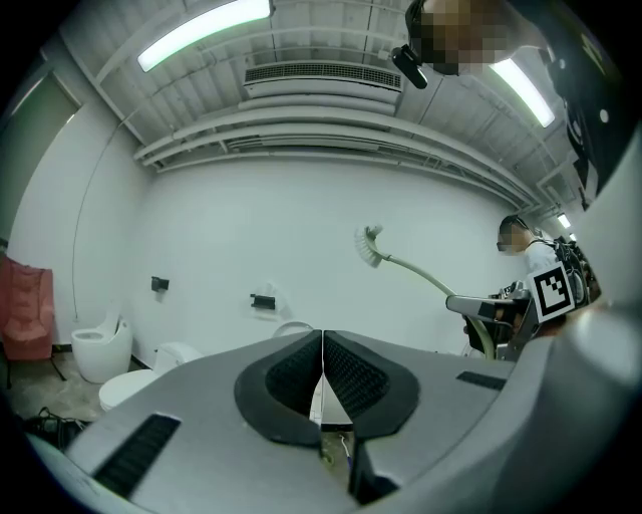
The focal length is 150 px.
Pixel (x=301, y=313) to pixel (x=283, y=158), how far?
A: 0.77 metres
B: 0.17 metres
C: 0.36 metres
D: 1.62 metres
D

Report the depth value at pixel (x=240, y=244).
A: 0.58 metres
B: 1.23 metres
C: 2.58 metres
B

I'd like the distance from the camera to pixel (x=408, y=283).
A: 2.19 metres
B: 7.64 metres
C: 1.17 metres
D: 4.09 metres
C

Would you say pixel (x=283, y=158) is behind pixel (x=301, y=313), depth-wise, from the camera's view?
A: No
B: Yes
B

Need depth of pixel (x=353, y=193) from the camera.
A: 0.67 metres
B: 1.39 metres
B

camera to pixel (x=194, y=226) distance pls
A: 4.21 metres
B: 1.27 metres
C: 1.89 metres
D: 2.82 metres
B

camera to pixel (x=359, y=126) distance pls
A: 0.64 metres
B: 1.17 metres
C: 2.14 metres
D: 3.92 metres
B

